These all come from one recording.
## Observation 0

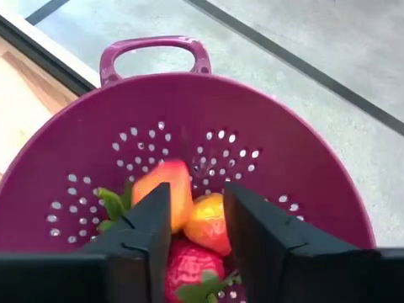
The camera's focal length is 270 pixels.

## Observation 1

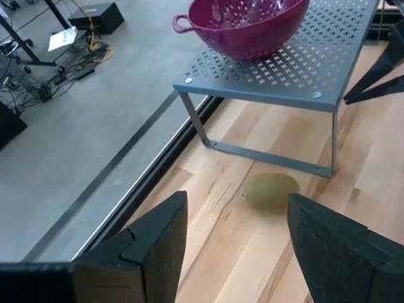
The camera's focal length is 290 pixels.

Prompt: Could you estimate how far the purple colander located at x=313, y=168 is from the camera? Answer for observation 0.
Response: 13.6 cm

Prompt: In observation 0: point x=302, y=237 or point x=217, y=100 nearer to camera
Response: point x=302, y=237

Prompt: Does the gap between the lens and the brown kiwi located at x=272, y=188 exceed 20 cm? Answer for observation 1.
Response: yes

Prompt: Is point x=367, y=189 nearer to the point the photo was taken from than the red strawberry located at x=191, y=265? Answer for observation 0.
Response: no

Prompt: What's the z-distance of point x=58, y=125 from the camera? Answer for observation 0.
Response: 11.2 cm

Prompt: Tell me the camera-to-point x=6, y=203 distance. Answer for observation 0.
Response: 10.0 cm

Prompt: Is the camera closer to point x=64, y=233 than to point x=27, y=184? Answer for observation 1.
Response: yes

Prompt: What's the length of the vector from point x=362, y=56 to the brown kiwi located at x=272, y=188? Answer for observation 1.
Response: 34.2 cm

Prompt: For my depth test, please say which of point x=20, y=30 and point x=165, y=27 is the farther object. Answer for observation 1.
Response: point x=20, y=30

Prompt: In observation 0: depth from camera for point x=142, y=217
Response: 7.4 cm

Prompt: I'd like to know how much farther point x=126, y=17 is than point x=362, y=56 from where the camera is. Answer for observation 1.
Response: 282.8 cm

